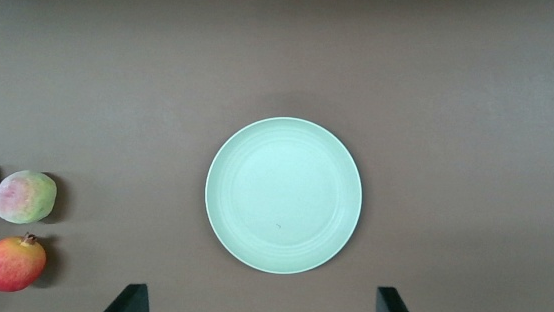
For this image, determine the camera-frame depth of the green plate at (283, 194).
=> About 57.9 cm.
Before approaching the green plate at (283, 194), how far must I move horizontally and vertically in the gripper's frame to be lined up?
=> Right 0.3 cm / down 4.8 cm.
